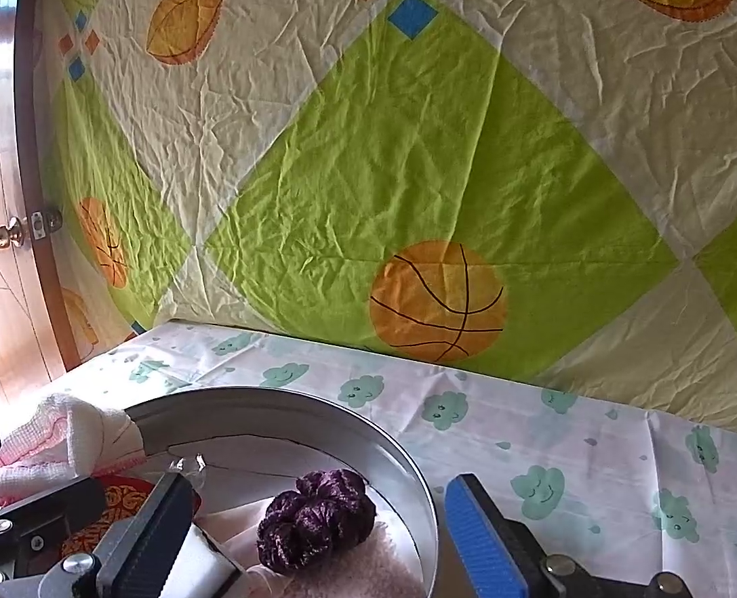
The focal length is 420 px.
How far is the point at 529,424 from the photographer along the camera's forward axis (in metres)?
0.37

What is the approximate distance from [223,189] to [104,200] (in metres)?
0.27

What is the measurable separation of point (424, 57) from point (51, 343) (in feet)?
2.79

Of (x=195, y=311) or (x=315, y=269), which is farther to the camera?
(x=195, y=311)

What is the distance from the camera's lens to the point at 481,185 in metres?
0.36

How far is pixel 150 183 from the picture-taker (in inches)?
20.52

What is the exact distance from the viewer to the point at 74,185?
0.59m

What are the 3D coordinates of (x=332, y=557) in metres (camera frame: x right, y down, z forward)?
(-0.014, 0.115, 0.160)

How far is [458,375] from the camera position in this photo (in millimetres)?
449

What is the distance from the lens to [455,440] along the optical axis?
347 mm

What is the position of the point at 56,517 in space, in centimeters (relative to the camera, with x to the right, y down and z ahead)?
(-9.8, 6.6, 9.0)

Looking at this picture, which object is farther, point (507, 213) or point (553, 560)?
point (507, 213)

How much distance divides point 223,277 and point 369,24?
1.196ft

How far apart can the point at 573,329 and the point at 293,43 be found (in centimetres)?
41.1

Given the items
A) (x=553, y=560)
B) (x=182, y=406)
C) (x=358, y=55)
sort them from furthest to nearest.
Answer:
(x=358, y=55)
(x=182, y=406)
(x=553, y=560)

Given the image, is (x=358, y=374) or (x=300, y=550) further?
(x=358, y=374)

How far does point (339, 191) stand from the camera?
422 mm

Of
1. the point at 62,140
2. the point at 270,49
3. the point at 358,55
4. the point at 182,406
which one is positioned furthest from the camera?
the point at 62,140

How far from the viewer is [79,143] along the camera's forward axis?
0.56m

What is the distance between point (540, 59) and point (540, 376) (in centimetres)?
32.2

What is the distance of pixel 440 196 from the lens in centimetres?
38.3

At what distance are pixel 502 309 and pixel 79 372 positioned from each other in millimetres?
543

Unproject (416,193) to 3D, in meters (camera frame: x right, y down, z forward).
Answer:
(0.047, -0.103, 0.393)
